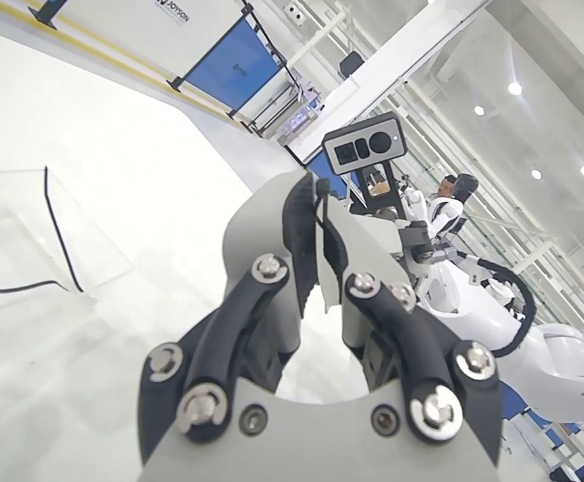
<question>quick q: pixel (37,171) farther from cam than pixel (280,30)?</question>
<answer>No.</answer>
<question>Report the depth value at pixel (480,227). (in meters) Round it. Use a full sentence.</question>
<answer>Pixel (480,227) has a depth from the camera of 5.5 metres.</answer>
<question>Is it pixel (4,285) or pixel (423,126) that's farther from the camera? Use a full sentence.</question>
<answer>Between pixel (423,126) and pixel (4,285), the one that lies farther from the camera is pixel (423,126).</answer>
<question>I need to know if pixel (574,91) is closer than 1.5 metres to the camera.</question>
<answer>No.</answer>
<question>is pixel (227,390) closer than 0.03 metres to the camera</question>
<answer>No.</answer>
